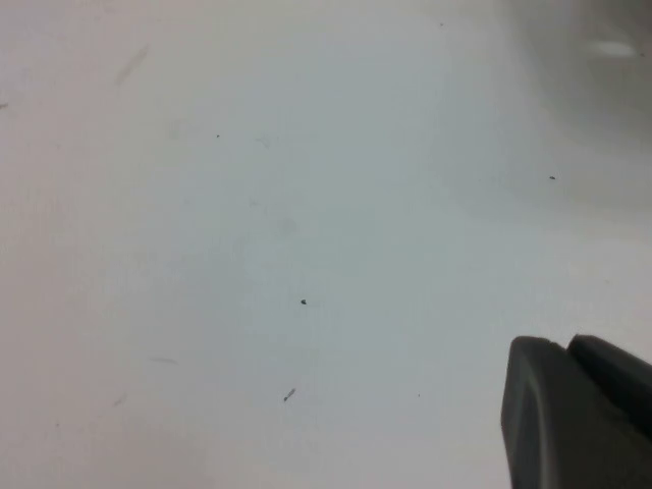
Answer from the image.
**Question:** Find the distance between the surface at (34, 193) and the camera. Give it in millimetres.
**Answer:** Roughly 343 mm.

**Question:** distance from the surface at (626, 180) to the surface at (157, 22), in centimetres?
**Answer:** It comes to 37.2 cm.

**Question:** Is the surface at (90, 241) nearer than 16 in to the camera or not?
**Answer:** yes

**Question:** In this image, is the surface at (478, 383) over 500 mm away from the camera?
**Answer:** no

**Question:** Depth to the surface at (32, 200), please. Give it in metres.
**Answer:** The surface at (32, 200) sits about 0.339 m away.

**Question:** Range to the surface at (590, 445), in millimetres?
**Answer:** The depth is 75 mm.

